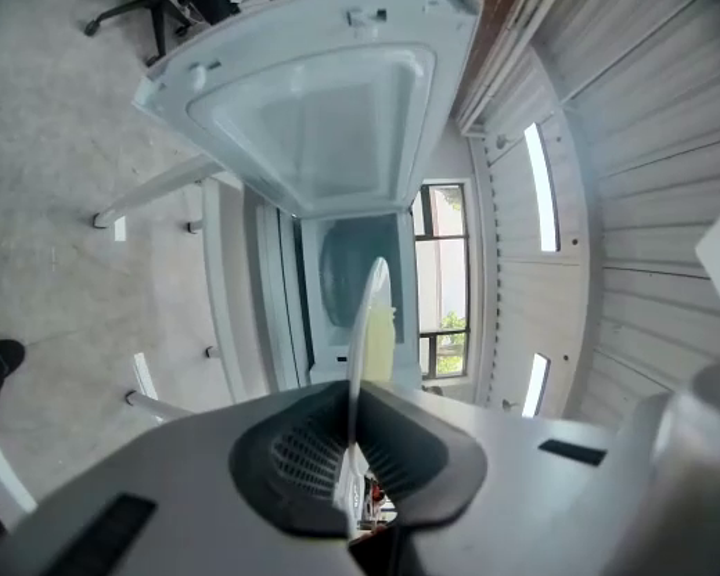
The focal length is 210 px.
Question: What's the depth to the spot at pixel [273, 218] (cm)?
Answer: 32.1 centimeters

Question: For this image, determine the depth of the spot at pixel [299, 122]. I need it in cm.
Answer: 14.1 centimeters

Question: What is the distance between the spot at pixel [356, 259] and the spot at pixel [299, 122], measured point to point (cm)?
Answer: 28.4 centimeters

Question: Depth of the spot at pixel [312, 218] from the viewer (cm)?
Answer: 38.0 centimeters

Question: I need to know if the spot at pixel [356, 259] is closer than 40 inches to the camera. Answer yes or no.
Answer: Yes

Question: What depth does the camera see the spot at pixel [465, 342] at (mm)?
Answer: 3221 millimeters

